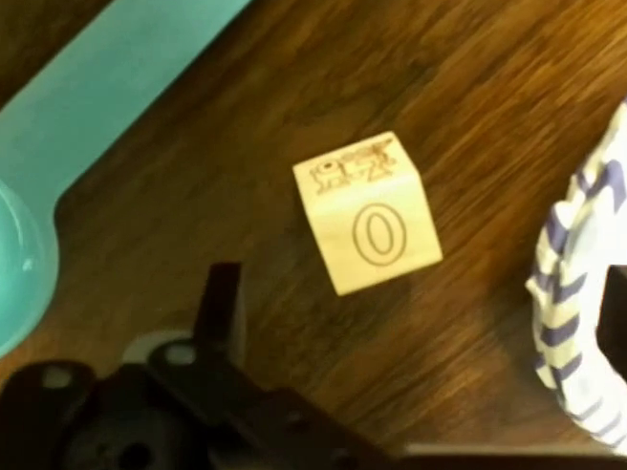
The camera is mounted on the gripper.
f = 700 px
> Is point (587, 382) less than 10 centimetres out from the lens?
No
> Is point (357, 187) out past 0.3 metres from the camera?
No
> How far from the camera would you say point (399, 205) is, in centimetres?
18.6 centimetres
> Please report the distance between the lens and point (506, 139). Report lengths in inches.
8.3 inches
